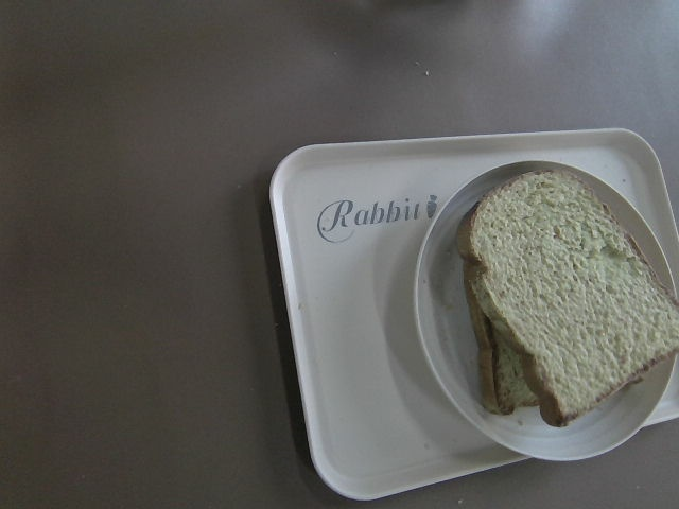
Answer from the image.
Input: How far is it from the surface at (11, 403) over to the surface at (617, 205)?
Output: 40.7cm
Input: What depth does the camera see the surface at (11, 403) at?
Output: 26.3cm
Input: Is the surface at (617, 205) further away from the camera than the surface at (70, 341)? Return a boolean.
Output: True
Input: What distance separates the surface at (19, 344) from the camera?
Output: 26.8cm
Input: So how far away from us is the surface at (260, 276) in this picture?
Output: 30.7cm
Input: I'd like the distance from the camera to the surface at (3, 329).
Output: 26.8cm
